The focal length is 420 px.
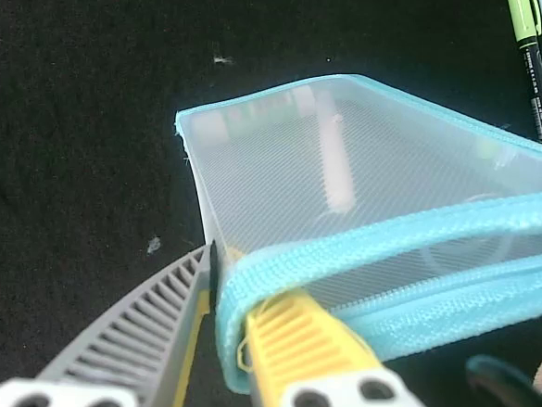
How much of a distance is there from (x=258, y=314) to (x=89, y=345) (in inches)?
1.45

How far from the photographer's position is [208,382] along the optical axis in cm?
29.2

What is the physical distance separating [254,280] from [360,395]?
0.037 metres

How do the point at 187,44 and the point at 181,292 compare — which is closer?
the point at 181,292

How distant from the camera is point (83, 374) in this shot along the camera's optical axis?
0.080 m

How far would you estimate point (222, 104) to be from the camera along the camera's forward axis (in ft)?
0.944

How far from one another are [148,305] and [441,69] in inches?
10.63

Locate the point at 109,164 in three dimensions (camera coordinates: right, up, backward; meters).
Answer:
(-0.113, 0.027, -0.292)

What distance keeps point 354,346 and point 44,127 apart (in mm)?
283

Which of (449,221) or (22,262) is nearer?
(449,221)

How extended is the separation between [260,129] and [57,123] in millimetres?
146

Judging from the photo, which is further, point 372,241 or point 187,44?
point 187,44

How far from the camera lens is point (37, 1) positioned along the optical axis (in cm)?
29.1

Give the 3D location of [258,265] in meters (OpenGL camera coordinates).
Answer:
(-0.003, -0.015, -0.104)

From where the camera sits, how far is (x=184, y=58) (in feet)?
0.957

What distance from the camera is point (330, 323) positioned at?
0.307 ft

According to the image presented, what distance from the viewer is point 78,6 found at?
0.955 feet

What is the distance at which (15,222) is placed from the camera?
0.293 meters

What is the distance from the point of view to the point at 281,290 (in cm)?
10.2

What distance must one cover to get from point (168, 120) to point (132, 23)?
0.238ft

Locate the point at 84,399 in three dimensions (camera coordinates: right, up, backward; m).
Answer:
(-0.031, -0.032, -0.070)
